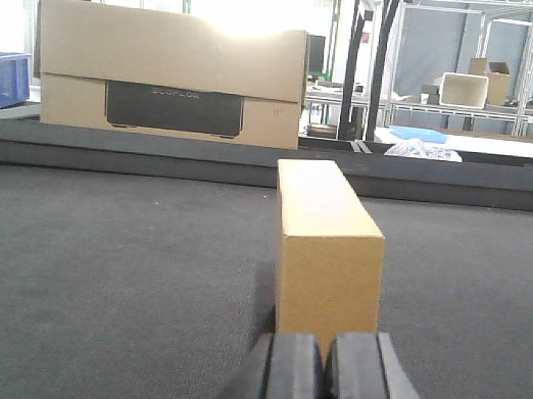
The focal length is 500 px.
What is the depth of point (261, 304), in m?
0.505
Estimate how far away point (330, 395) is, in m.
0.091
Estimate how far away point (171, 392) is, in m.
0.363
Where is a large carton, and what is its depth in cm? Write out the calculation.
Location: (153, 71)
Opposite edges: (42, 59), (303, 87)
Apparent size = sqrt((303 - 42)^2 + (87 - 59)^2) = 262 px
Actual size ≈ 46.6 cm
Depth = focal length * actual size / apparent size = 500 * 46.6 / 262 = 88.9 cm
